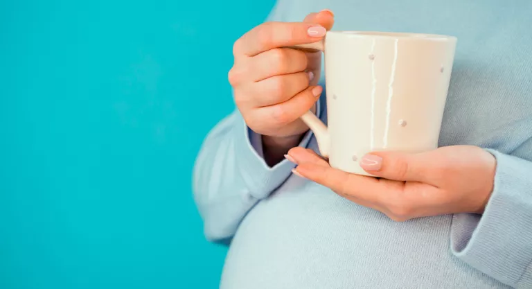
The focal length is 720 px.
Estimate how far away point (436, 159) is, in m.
0.458
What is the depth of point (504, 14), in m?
0.536
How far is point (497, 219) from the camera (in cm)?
48.1
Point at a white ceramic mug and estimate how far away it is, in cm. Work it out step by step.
Pixel: (382, 93)
Endpoints: (319, 149), (454, 37)
Apparent size = √((454 - 319)² + (149 - 37)²) = 175 px
Actual size ≈ 11.3 cm
Depth = focal length · actual size / apparent size = 720 · 11.3 / 175 = 46.5 cm
